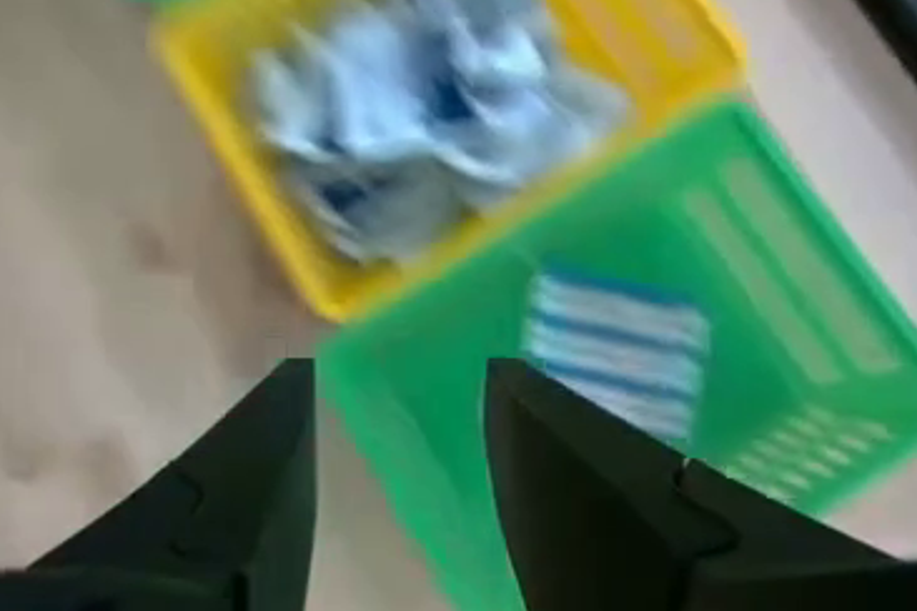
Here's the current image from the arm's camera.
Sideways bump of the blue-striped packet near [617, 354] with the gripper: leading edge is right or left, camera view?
right

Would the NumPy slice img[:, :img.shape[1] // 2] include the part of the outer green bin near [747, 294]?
no

